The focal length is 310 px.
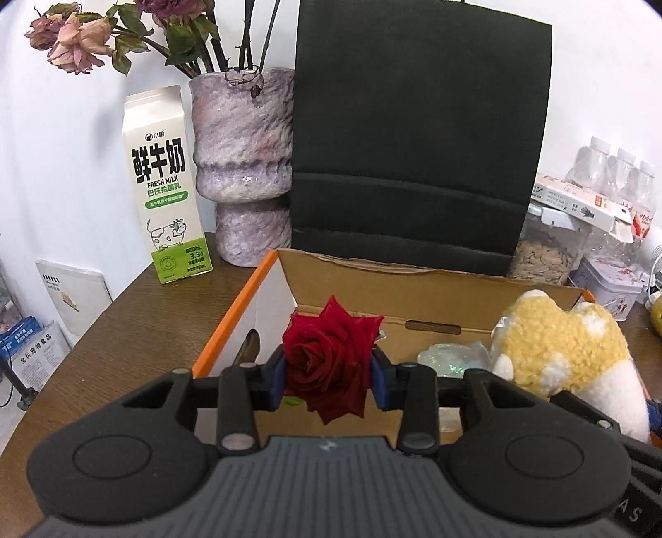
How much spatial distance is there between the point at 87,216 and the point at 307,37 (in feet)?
2.06

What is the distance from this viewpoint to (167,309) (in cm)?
31.7

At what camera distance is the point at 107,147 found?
1.457 ft

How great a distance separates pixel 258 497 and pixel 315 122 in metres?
0.30

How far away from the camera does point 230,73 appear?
9.67 inches

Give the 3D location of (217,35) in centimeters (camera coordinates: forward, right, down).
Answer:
(21.8, -10.8, -23.3)

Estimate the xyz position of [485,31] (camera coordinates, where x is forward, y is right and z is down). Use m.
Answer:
(0.191, 0.146, -0.227)

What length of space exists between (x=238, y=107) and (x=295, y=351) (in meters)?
0.26

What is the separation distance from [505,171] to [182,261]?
0.38 m

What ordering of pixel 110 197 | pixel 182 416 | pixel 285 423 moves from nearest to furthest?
1. pixel 182 416
2. pixel 285 423
3. pixel 110 197

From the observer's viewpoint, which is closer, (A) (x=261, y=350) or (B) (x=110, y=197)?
(A) (x=261, y=350)

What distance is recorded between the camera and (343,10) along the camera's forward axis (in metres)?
0.21

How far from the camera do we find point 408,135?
0.883 ft

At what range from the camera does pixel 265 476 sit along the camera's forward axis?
0.160ft

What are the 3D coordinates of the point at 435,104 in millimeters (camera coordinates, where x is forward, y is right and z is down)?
(247, 100, -161)

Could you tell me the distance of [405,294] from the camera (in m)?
0.29

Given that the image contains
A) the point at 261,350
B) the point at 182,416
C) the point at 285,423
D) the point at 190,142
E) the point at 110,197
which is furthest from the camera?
the point at 110,197

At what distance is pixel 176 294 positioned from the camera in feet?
1.11

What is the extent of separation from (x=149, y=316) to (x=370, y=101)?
0.33 metres

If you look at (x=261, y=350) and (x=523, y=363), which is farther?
(x=261, y=350)

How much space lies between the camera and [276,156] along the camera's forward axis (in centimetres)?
31.2

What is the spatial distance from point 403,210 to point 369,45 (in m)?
0.17

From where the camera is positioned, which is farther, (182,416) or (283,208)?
(283,208)
